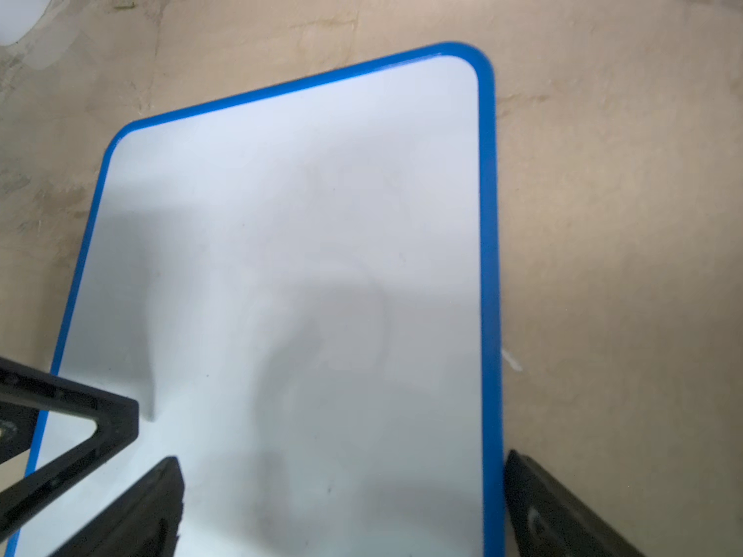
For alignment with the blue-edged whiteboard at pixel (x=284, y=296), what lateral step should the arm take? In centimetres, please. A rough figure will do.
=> 3 cm to the left.
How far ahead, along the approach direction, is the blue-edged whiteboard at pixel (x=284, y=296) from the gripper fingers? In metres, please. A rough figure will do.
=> 0.06 m.
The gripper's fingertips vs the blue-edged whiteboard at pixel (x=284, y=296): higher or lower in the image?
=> Lower.
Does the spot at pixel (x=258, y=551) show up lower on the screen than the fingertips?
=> Yes.
